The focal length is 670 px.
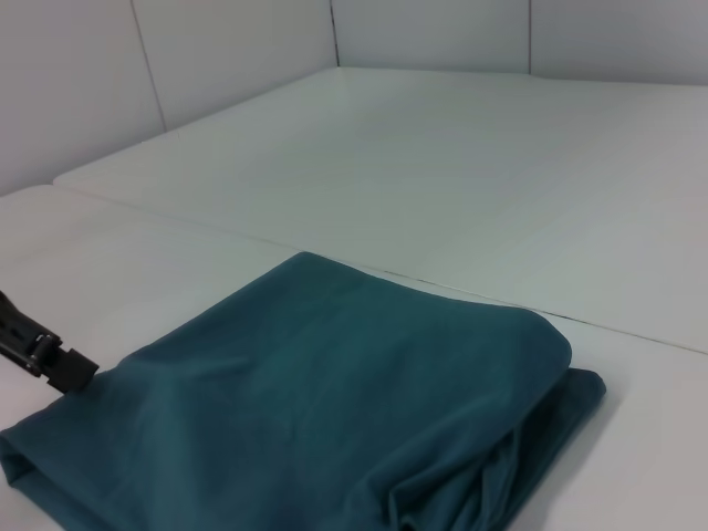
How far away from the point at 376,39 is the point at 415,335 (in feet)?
2.77

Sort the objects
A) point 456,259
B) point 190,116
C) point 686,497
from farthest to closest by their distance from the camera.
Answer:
1. point 190,116
2. point 456,259
3. point 686,497

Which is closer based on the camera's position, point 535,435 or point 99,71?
point 535,435

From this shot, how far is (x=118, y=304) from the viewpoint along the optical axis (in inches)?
22.30

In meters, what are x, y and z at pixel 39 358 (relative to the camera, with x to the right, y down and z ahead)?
(-0.194, 0.055, 0.408)

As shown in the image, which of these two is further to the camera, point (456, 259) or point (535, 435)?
point (456, 259)

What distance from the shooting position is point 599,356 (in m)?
0.42

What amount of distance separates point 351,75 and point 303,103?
0.16m

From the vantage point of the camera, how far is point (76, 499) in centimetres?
36.6

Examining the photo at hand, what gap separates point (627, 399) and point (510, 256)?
0.621ft

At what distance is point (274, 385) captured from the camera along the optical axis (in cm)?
43.2

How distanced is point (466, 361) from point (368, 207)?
282 mm

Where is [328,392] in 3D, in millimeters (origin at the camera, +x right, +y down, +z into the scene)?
(-20, 78, 420)

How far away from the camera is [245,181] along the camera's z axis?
2.611 feet

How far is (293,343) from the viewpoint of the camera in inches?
18.64

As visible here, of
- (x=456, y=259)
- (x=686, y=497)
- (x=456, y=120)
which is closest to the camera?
(x=686, y=497)

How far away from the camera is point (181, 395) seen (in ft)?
1.43

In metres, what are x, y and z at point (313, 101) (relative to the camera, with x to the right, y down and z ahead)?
(-0.076, -0.270, 1.086)

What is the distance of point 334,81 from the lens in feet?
3.87

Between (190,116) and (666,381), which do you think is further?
(190,116)

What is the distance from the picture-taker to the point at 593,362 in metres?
0.42

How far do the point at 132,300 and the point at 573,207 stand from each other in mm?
399

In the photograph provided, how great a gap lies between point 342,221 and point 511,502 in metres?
0.38
